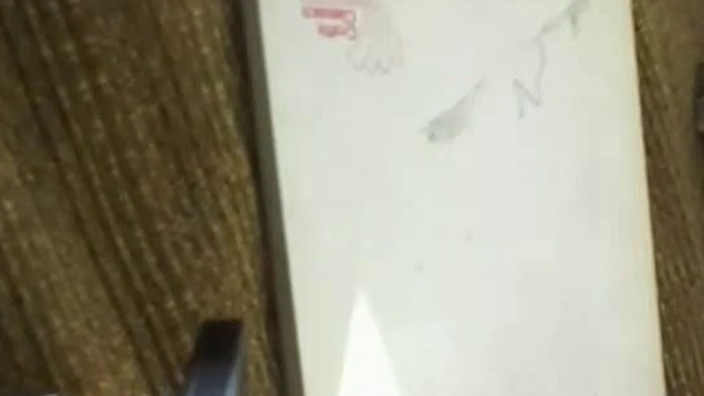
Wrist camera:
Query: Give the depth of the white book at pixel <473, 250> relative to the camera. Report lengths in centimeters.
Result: 22.5 centimeters
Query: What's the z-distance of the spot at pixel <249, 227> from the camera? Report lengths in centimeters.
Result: 18.6 centimeters
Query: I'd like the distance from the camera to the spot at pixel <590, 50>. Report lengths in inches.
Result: 10.3 inches
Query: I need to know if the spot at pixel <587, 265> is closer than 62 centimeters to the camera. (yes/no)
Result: yes
